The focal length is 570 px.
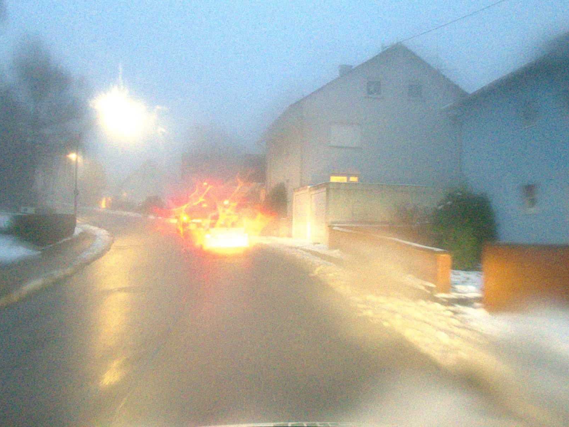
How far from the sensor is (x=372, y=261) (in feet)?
50.3

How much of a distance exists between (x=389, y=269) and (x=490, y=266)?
5.17 m

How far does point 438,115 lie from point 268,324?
2781 centimetres

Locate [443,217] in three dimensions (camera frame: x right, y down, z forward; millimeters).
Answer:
(4462, 114, 16009)

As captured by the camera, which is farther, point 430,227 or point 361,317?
point 430,227

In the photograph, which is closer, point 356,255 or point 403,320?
point 403,320

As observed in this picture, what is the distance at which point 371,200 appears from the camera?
23607 millimetres

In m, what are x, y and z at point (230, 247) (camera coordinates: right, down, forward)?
(-1.76, 1.06, 18.63)

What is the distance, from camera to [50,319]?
314 inches

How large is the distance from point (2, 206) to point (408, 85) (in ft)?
106

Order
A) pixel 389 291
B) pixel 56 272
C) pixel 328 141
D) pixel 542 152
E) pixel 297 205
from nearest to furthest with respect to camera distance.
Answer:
pixel 389 291 → pixel 56 272 → pixel 542 152 → pixel 297 205 → pixel 328 141

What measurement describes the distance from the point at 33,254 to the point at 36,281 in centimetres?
764

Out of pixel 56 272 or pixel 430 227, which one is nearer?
pixel 56 272

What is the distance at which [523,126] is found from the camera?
19.6 m

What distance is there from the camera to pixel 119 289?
11251 millimetres

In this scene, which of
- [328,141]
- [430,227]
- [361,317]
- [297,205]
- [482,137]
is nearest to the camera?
[361,317]

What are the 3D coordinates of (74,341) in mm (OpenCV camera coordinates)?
(-2466, 1426, 6760)

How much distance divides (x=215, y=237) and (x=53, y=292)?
8.24 meters

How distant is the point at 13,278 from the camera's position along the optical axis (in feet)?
38.6

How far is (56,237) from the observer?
71.3 ft

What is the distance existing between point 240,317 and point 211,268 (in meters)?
6.87

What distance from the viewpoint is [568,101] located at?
1722 cm

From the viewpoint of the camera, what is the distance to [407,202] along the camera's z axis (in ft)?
78.7
